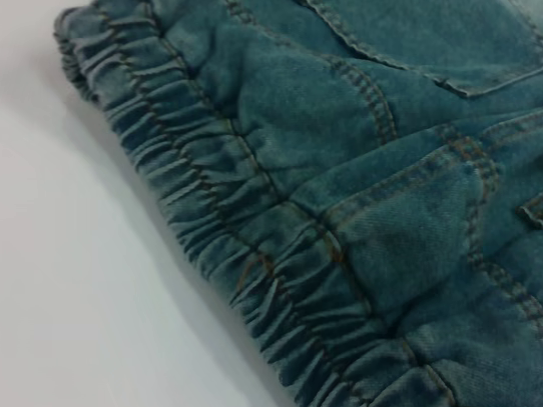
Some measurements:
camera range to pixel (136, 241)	22.3 centimetres
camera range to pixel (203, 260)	21.5 centimetres
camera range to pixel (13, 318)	19.8 centimetres
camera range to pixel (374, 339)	20.5 centimetres
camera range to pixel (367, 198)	23.1 centimetres
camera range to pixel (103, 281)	21.1 centimetres
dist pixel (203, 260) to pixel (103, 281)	3.5 centimetres
